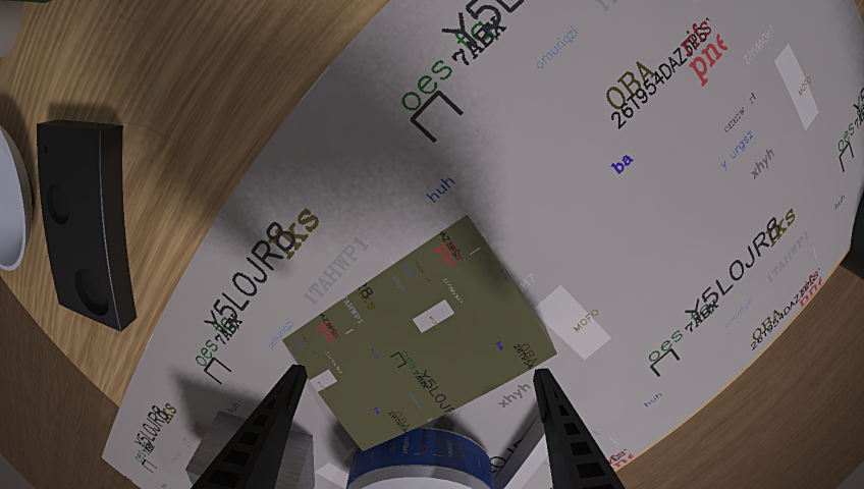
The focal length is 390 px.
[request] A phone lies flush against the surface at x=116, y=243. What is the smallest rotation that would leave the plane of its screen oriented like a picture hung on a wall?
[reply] 0 deg
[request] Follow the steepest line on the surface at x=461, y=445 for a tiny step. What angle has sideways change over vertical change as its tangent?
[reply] 0 deg
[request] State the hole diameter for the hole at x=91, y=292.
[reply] 29 millimetres
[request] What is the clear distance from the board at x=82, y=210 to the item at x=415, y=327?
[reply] 95 millimetres
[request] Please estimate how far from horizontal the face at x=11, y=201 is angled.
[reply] 0 deg
